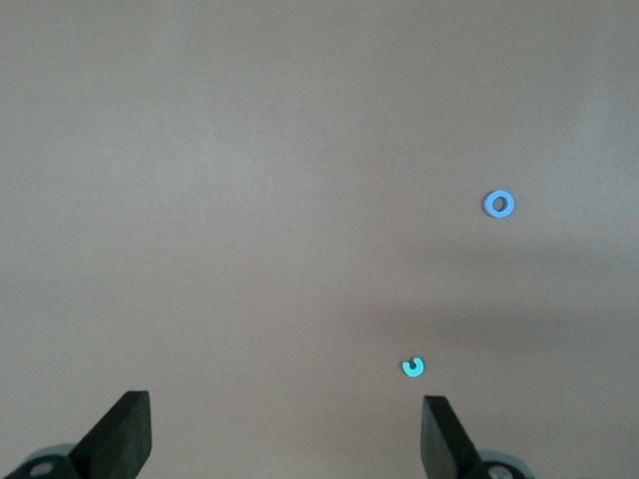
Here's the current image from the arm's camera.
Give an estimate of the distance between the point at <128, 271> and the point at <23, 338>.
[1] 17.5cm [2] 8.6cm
1

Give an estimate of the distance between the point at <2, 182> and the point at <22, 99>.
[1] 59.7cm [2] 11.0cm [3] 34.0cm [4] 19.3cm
2

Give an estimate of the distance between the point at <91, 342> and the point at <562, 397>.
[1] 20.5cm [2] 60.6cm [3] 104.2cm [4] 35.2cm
2

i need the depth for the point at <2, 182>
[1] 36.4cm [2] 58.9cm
2

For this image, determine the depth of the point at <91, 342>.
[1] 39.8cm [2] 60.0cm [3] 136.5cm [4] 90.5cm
2

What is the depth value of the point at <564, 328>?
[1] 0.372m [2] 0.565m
2

